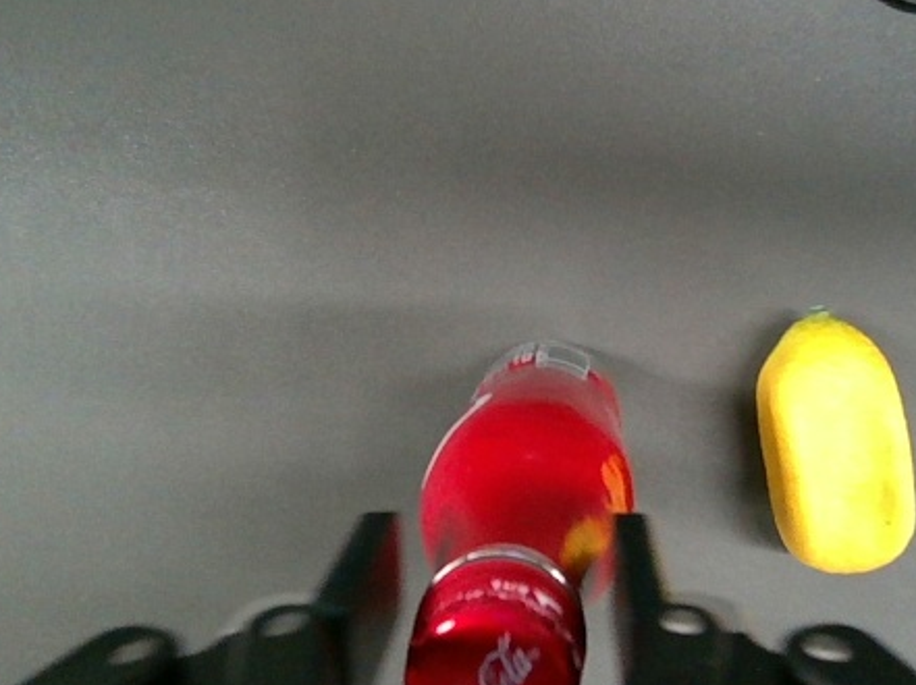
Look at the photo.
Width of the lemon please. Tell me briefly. 4.5 centimetres
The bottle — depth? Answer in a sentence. It's about 16.1 centimetres away.
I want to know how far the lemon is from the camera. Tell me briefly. Depth: 25.1 centimetres.
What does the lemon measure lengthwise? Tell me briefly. Probably 8.4 centimetres.
